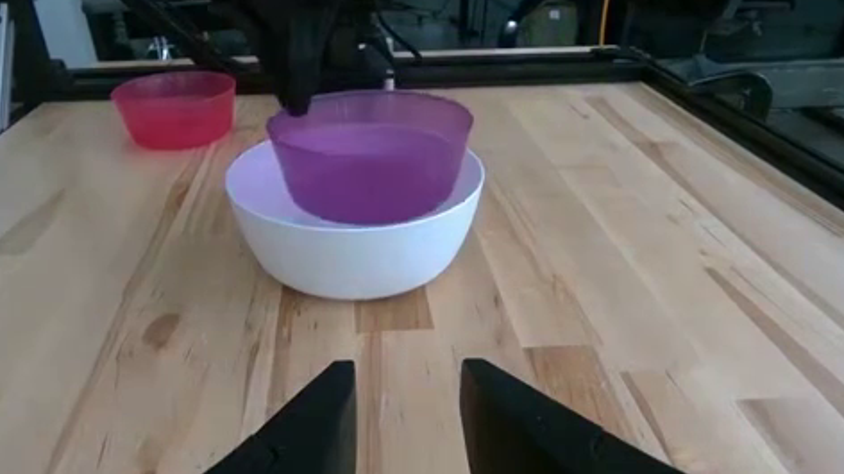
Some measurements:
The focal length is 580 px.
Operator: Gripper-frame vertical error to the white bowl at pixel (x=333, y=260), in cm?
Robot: The gripper should go 4.6 centimeters down.
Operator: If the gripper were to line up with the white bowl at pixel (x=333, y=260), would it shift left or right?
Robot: Pretty sure it's left.
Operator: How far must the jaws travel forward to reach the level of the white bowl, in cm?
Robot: Roughly 21.1 centimeters ahead of the tips.
